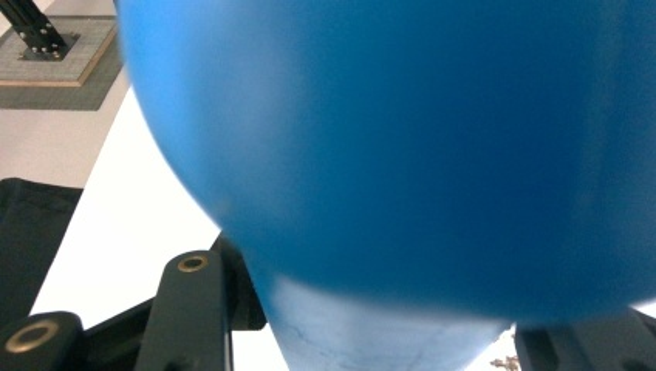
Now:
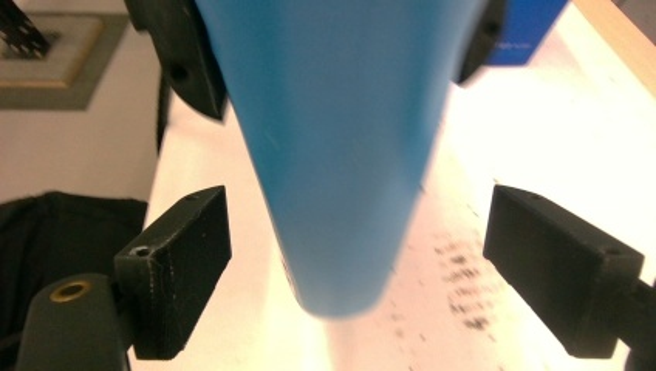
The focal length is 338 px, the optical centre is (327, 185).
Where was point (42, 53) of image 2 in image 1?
[60, 54]
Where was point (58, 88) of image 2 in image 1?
[73, 88]
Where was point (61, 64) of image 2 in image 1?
[77, 64]
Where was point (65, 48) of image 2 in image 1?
[83, 49]
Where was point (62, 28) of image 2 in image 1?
[81, 30]
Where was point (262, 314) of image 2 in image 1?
hidden
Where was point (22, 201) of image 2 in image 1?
out of view
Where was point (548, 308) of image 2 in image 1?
on the gripper
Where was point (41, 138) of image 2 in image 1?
[52, 136]
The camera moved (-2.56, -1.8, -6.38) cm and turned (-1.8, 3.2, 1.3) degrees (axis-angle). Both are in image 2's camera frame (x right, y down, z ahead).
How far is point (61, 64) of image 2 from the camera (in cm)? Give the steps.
Same point in image 1: (77, 64)
Lens distortion: small
Corrected for the turn = (77, 64) rotated by (1.8, -3.2, -1.3) degrees = (40, 52)
Disparity in x = 40 - 61 = -21 px
Pixels from centre = 40 - 327 = -287 px
Depth = (focal length · move right - pixels from centre · move ahead) / disparity = (338 · (-2.56) - (-287) · (-6.38)) / (-21) = (-865.28 - 1831.06) / (-21) = -2696.34 / (-21) = 128.4 cm
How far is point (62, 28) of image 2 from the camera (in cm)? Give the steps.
Same point in image 1: (81, 30)
Lens distortion: small
Corrected for the turn = (81, 30) rotated by (1.8, -3.2, -1.3) degrees = (43, 16)
Disparity in x = 43 - 62 = -19 px
Pixels from centre = 43 - 327 = -284 px
Depth = (focal length · move right - pixels from centre · move ahead) / disparity = (338 · (-2.56) - (-284) · (-6.38)) / (-19) = (-865.28 - 1811.92) / (-19) = -2677.2 / (-19) = 140.9 cm
